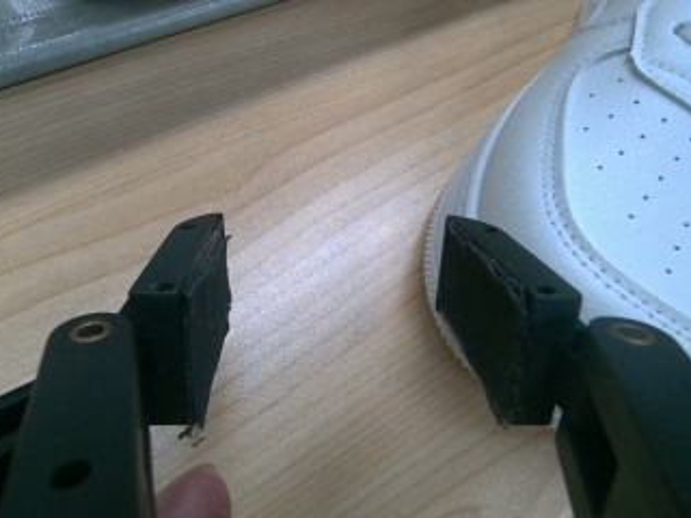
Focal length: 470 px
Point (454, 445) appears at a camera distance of 14.0 centimeters.
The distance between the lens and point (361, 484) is 12.9 centimeters.
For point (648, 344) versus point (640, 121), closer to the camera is point (648, 344).
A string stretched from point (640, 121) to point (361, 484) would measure 12.0 centimeters.
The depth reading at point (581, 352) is 7.6 centimeters.
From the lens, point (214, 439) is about 12.4 centimeters away.
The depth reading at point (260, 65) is 18.8 centimeters.
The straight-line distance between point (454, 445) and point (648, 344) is 8.1 centimeters.
